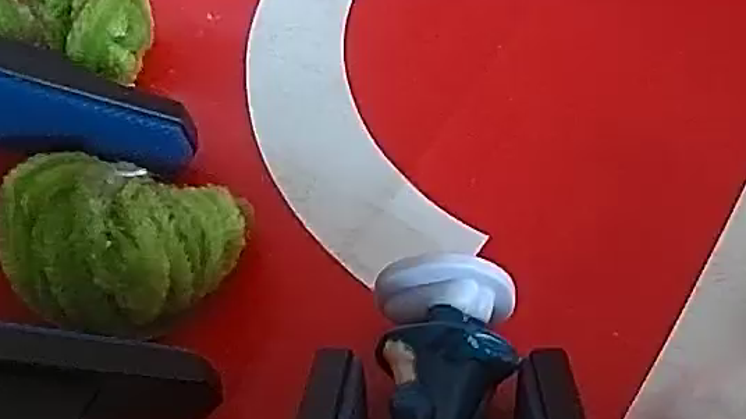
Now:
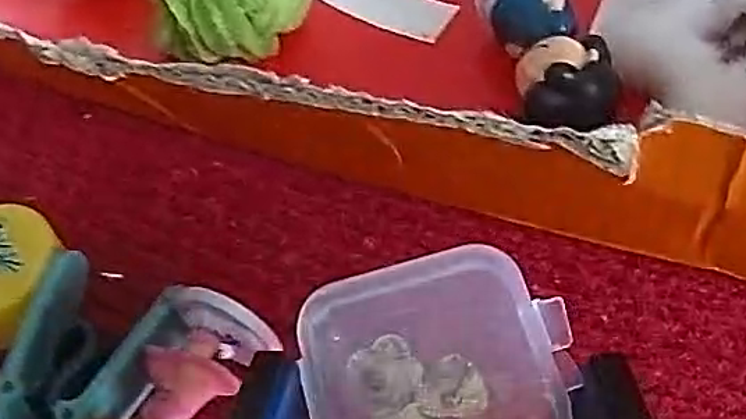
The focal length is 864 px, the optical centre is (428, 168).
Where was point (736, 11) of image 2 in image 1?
out of view
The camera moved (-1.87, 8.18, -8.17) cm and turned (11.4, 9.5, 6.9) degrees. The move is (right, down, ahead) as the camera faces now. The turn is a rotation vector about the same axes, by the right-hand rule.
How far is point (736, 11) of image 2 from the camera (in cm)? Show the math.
Same point in image 1: out of view, so can't triangulate
Depth ≈ 18.8 cm
